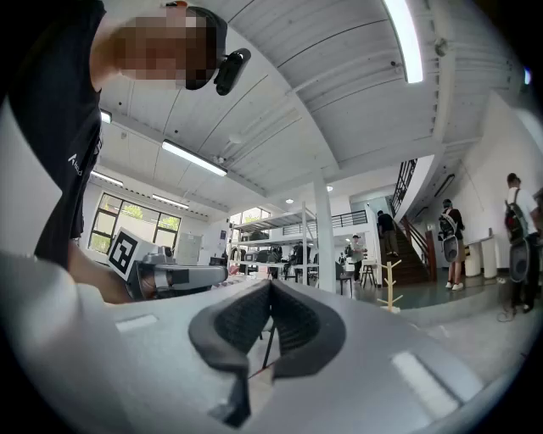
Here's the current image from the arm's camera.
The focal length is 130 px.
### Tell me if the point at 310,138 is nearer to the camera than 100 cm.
no

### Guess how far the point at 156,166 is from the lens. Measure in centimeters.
254 cm

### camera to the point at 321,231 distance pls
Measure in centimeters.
226 cm

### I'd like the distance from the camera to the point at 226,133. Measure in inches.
75 in

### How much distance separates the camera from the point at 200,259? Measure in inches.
205 in

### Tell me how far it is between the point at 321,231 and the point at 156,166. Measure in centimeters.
424 cm

